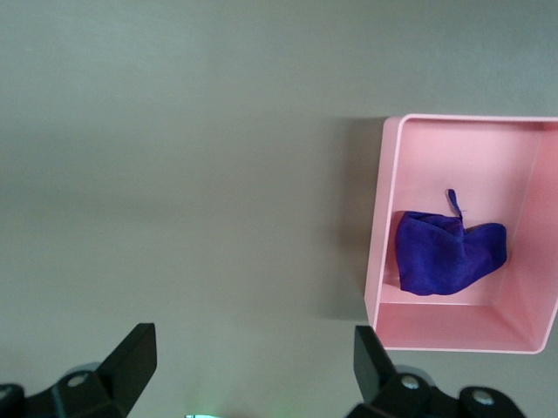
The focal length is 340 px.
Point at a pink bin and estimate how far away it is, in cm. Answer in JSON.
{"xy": [499, 161], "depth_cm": 48.2}
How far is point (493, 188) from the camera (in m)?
0.495
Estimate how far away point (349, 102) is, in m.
0.461
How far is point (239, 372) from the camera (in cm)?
62.3
